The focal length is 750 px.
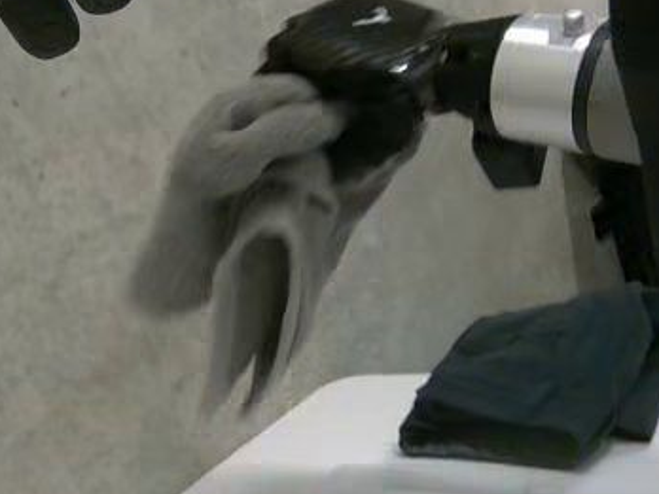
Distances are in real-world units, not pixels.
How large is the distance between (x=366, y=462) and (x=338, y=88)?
422 millimetres

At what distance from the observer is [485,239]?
1.34 metres

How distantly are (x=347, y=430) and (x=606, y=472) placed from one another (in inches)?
11.80

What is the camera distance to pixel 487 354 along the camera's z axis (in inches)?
27.47

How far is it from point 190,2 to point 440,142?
534mm

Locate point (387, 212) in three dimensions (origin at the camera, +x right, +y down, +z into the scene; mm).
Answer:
(86, -51, 1108)

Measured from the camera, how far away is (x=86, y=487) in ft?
2.32

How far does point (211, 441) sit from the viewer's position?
825 millimetres

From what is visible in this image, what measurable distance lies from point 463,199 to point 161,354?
674 mm

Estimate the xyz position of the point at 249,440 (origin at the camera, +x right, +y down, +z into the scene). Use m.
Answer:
(-0.093, 0.224, 0.866)

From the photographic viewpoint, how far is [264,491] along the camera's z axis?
28.72 inches

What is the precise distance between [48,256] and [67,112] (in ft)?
0.47

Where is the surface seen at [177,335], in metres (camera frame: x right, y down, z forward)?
(-0.164, 0.095, 0.800)

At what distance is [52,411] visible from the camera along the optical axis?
2.255 ft

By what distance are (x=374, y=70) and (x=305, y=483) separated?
17.42 inches

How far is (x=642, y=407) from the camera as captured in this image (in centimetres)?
62.2

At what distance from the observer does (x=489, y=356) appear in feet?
2.26

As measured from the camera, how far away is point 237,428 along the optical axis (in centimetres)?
85.4
